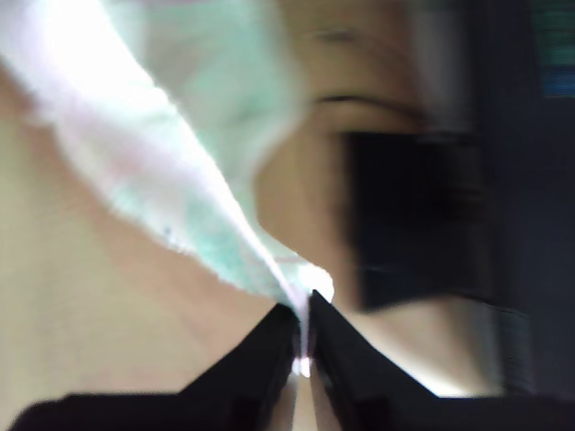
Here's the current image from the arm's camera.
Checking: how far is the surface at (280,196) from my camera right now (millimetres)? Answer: 391
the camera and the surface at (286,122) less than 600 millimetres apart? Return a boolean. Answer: true
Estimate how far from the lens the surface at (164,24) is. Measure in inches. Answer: 13.7
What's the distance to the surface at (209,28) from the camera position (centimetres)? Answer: 36.9
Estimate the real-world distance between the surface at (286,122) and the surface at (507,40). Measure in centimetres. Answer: 18.8
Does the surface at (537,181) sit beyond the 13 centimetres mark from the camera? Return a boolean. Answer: true
